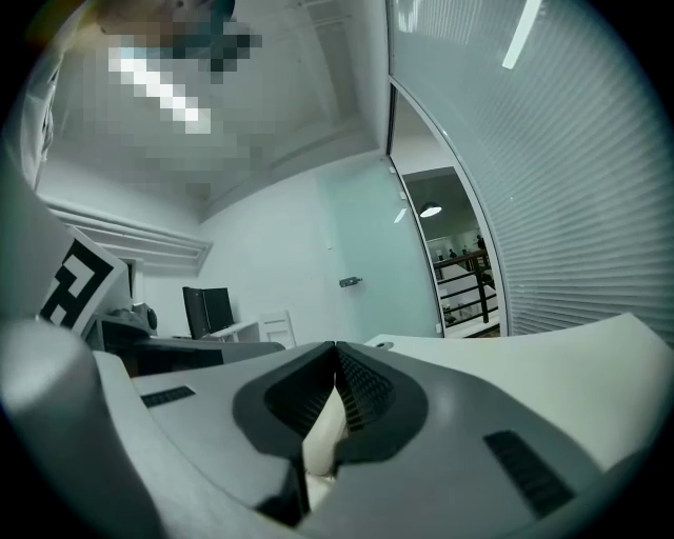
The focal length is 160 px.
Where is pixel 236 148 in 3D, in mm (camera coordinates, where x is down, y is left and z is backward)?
(-1675, 1483, -1773)

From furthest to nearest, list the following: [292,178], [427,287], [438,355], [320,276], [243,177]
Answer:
[243,177]
[292,178]
[320,276]
[427,287]
[438,355]

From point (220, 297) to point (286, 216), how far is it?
4.067 feet

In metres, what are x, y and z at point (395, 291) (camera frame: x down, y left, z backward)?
(0.260, -0.543, -1.445)

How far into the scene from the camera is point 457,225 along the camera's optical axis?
10.582 ft

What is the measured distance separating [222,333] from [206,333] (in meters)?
0.16

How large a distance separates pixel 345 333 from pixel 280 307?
2.560 feet

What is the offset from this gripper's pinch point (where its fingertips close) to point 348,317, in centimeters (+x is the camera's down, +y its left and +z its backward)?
(47.7, -10.4, -140.9)

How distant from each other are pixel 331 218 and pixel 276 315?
1250 mm

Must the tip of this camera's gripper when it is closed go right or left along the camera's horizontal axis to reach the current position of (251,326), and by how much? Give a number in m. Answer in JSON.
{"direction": "left", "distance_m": 1.066}

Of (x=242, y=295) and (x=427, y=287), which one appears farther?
(x=242, y=295)

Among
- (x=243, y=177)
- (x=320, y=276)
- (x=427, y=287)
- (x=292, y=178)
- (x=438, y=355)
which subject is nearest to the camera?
(x=438, y=355)

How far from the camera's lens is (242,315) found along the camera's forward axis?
1.82 metres

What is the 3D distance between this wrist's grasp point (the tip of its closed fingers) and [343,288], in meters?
1.47

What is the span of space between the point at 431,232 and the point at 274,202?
3374 mm

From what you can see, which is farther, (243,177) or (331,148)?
(243,177)

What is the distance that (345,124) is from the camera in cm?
187.9

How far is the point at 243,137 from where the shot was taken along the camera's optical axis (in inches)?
71.15

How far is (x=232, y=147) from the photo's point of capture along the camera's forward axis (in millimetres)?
1724

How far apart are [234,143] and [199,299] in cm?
209.5

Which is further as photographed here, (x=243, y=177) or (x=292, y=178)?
(x=243, y=177)

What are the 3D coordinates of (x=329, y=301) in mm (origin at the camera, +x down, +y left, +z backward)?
(388, 93, -1594)

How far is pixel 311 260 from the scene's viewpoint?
1.69 metres

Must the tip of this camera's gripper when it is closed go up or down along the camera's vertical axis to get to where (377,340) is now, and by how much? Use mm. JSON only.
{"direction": "down", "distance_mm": 235}

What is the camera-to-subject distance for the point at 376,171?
5.326 feet

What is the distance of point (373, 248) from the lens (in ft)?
5.05

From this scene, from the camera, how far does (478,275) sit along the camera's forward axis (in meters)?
1.52
